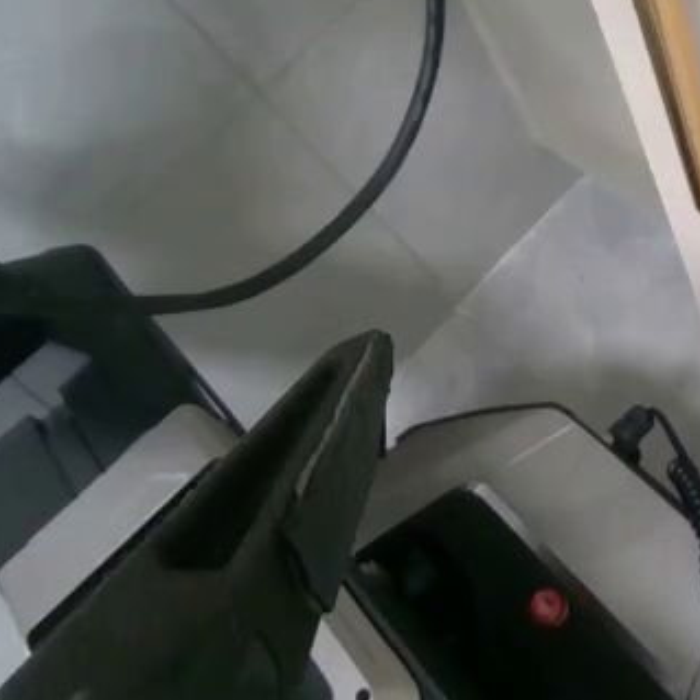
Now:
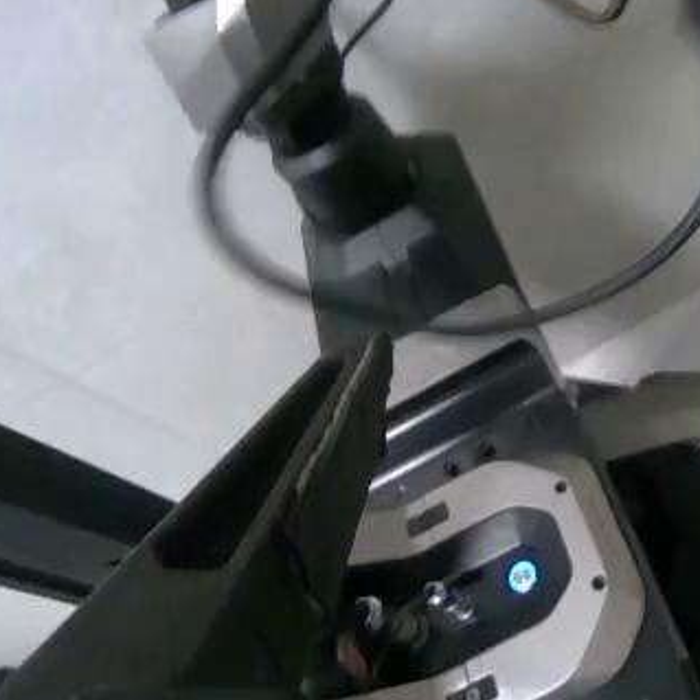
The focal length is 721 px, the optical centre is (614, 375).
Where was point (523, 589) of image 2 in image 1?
out of view
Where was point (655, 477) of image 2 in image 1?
[436, 532]
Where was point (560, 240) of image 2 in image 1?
[268, 320]
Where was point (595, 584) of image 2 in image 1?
[360, 699]
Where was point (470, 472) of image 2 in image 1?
hidden
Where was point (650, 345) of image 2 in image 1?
[409, 392]
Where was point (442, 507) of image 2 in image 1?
hidden
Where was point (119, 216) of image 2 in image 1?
out of view
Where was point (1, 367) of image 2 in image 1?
out of view
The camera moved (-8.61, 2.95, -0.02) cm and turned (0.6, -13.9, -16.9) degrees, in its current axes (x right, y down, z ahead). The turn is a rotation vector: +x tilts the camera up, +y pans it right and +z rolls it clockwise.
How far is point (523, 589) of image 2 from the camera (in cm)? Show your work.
Match in image 1: out of view, so can't triangulate
Estimated depth ≈ 49.7 cm
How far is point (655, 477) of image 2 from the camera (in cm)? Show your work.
Match in image 1: (436, 532)
Lens distortion: small
Corrected for the turn = (436, 532) rotated by (-0.6, 13.9, 16.9) degrees = (574, 503)
Shift in x = 574 − 655 = -81 px
Pixels from centre = 574 − 614 = -40 px
Depth = (focal length × move right − pixels from centre × move ahead) / shift = (721 × (-8.61) − (-40) × (-0.02)) / (-81) = (-6207.81 − 0.8) / (-81) = -6208.61 / (-81) = 76.6 cm
